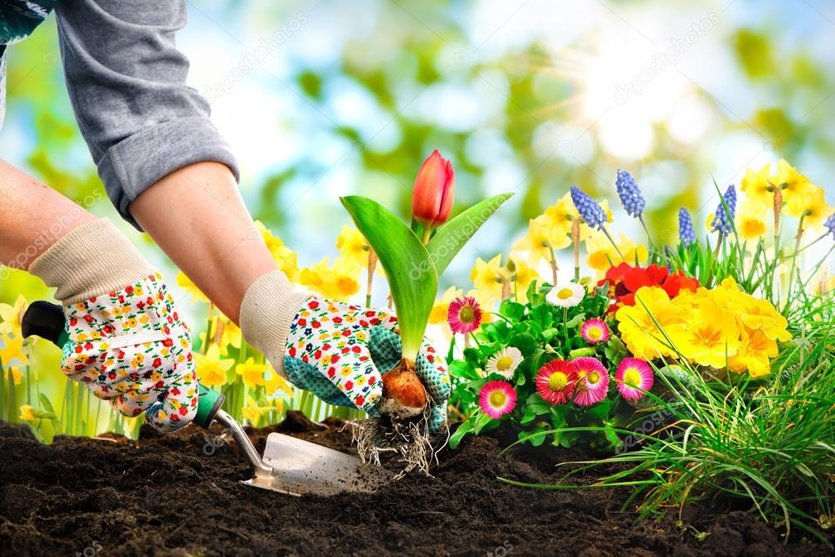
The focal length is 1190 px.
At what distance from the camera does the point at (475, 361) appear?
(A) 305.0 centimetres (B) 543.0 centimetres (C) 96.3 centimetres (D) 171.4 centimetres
C
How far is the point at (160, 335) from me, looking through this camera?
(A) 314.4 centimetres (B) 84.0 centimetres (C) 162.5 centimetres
B
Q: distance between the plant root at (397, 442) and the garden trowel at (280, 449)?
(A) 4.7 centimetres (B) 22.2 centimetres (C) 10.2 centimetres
C
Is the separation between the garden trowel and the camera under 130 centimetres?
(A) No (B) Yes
B
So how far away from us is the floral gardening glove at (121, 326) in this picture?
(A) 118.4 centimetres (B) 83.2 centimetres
B
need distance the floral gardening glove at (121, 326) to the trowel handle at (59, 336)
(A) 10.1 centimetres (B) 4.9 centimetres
B
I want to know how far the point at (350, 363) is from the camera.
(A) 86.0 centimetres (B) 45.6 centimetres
A
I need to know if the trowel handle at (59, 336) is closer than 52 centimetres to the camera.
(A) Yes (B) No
B
